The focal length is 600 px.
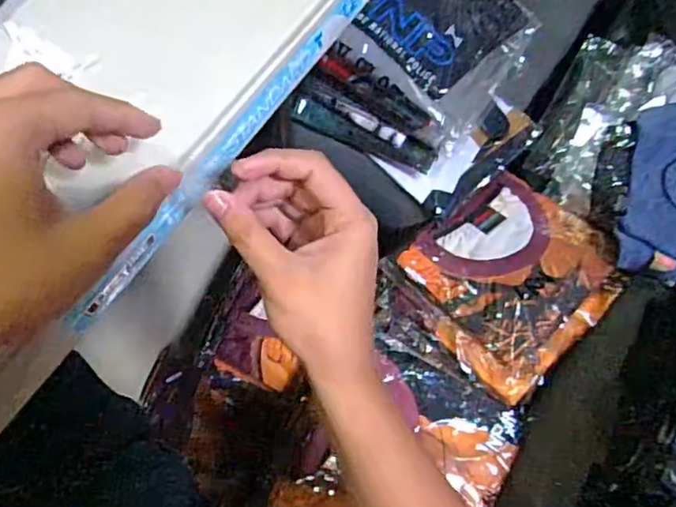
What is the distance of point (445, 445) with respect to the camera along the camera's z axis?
65.6cm

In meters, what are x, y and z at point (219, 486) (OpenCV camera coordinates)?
(-0.182, 0.357, 0.921)

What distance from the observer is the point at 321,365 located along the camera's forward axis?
0.342 meters

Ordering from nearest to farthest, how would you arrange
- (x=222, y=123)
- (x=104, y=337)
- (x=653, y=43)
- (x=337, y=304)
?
(x=337, y=304)
(x=222, y=123)
(x=653, y=43)
(x=104, y=337)

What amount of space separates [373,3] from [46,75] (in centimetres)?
44.0

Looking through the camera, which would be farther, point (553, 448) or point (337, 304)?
point (553, 448)

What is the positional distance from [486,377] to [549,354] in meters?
0.073

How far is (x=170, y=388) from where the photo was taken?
954 millimetres

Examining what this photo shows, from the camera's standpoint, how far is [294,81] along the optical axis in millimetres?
417

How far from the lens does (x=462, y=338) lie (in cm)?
68.9

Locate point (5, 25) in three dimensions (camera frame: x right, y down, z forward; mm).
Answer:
(-209, -143, 375)

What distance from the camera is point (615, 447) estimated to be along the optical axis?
1.867 feet

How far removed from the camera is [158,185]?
278mm

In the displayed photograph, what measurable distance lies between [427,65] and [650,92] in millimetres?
309

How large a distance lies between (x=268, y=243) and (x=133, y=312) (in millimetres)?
766

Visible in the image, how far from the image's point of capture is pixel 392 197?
75.6 cm

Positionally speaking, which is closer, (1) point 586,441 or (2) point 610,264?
(1) point 586,441

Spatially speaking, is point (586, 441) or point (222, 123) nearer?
point (222, 123)

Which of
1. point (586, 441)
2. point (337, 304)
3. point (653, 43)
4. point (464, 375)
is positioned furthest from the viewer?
point (653, 43)

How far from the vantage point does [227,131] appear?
1.243 feet

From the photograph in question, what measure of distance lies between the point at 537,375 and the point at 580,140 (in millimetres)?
301

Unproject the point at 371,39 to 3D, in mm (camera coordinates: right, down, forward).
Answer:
(34, -221, 625)

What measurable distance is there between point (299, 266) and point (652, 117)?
0.576 metres
